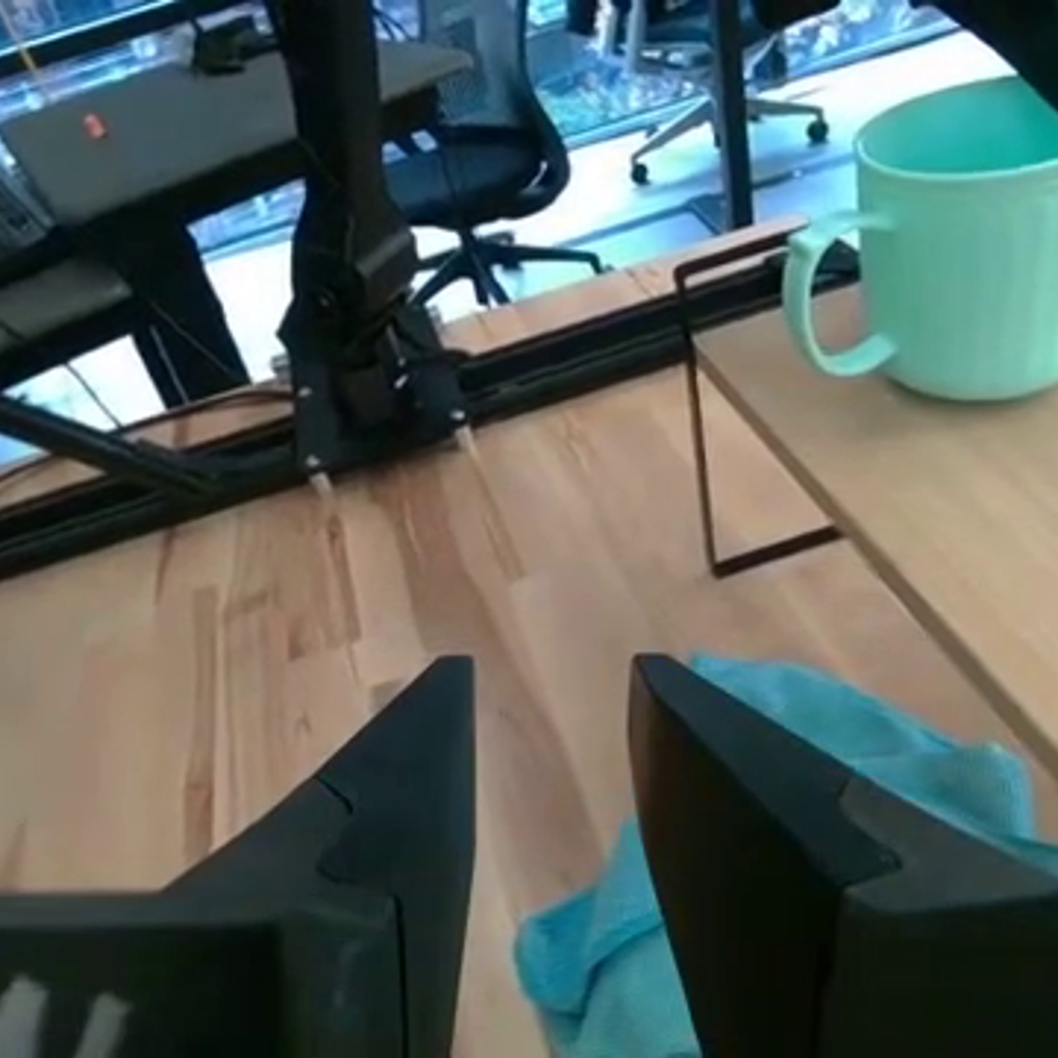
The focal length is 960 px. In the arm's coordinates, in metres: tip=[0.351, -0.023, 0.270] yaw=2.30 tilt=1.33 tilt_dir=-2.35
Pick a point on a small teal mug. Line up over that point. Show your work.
Small teal mug: at (994, 216)
Going straight down, the gripper lands: below the picture
Error right in the picture: about 0.143 m
Error up in the picture: about 0.221 m
Picture right, in the arm's axes = (cos(yaw), sin(yaw)) = (cos(2.30), sin(2.30)) = (-0.666, 0.746)
Picture up, in the arm's axes = (-sin(yaw), cos(yaw)) = (-0.746, -0.666)
Move = error right * picture right + error up * picture up = 0.143 * (-0.666, 0.746) + 0.221 * (-0.746, -0.666) = (-0.260, -0.041) m
Target = tip + move = (0.351, -0.023) + (-0.260, -0.041) = (0.091, -0.064) m
Distance to move = sqrt((-0.260)^2 + (-0.041)^2) = 0.263 m
Lined up already (within 0.02 m)? 0.263 >= 0.02, so no
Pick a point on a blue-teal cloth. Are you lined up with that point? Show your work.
Blue-teal cloth: at (595, 968)
Going straight down, the gripper lands: below the picture
Error right in the picture: about -0.024 m
Error up in the picture: about 0.103 m
Picture right, in the arm's axes = (cos(yaw), sin(yaw)) = (cos(2.30), sin(2.30)) = (-0.666, 0.746)
Picture up, in the arm's axes = (-sin(yaw), cos(yaw)) = (-0.746, -0.666)
Move = error right * picture right + error up * picture up = -0.024 * (-0.666, 0.746) + 0.103 * (-0.746, -0.666) = (-0.061, -0.087) m
Target = tip + move = (0.351, -0.023) + (-0.061, -0.087) = (0.290, -0.110) m
Distance to move = sqrt((-0.061)^2 + (-0.087)^2) = 0.106 m
Lined up (within 0.02 m)? 0.106 >= 0.02, so no
